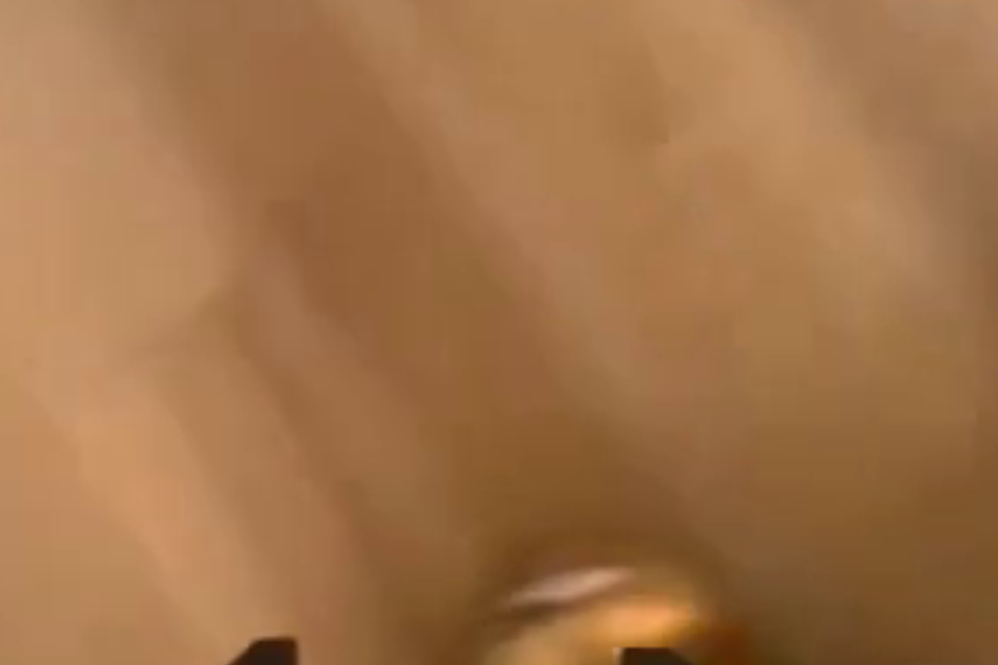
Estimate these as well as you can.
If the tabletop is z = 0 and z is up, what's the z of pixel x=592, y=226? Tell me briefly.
It's 0.0 cm up.

